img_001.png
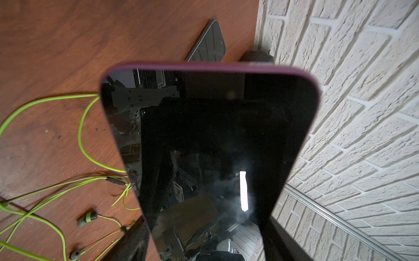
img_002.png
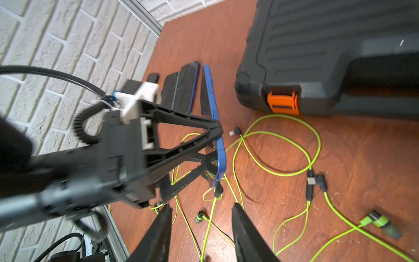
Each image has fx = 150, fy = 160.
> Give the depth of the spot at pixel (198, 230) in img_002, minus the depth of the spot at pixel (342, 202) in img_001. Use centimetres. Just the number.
-34.8
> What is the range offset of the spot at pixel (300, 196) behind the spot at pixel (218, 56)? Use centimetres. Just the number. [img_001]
47.6
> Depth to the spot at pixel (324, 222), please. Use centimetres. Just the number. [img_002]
17.9
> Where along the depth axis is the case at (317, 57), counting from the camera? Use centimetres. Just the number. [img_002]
16.3
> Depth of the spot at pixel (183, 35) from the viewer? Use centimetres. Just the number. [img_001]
21.9
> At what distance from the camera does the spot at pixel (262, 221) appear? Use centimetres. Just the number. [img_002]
21.7
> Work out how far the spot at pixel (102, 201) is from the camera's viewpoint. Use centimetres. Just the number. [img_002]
11.6
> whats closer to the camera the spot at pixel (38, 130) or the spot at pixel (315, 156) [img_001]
spot at pixel (38, 130)
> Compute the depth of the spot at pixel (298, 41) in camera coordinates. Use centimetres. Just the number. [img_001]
35.2
